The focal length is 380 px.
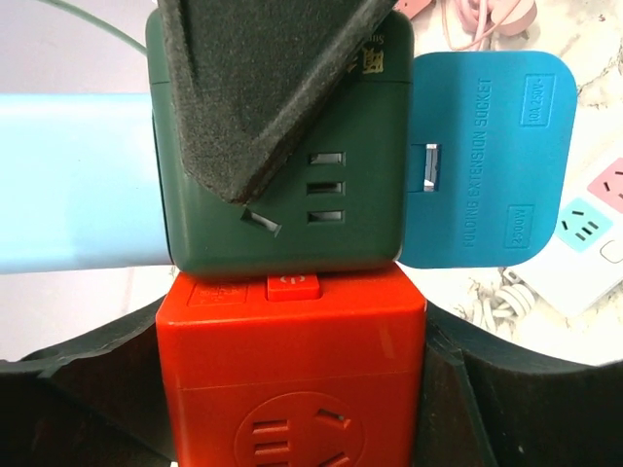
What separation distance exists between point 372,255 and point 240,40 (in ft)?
0.164

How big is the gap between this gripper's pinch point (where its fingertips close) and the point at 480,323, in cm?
27.7

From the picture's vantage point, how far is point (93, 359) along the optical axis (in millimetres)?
70

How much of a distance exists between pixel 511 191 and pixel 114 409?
0.111 metres

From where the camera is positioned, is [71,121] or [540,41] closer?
[71,121]

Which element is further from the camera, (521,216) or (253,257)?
(521,216)

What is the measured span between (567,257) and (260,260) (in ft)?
1.030

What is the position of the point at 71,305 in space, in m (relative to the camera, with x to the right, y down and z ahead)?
(-0.354, 0.099, 0.551)

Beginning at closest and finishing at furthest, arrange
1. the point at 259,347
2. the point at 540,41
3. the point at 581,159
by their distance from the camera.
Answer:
the point at 259,347 < the point at 581,159 < the point at 540,41

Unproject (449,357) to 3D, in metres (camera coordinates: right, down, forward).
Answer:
(0.026, 0.023, 0.072)

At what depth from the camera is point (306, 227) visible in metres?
0.082

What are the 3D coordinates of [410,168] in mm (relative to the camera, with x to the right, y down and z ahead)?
(27, -20, 108)

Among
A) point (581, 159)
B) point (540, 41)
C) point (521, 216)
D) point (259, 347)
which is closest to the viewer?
point (259, 347)

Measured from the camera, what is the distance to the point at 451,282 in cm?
38.0

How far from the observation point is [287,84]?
0.217ft

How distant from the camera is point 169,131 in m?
0.077

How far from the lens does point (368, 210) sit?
0.083 meters

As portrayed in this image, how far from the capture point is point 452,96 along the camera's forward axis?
0.102m

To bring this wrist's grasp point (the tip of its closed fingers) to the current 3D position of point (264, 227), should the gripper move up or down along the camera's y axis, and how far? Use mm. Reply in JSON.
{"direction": "up", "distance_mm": 21}

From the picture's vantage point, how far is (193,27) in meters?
0.062

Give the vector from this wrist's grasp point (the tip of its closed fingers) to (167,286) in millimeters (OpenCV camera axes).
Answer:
(-220, 56, 440)

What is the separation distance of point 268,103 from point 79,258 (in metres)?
0.065

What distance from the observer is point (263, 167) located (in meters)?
0.071

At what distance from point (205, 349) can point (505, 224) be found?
90 mm

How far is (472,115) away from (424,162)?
18mm

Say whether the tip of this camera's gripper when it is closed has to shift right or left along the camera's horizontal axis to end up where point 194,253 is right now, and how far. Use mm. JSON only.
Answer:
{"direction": "left", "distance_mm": 19}
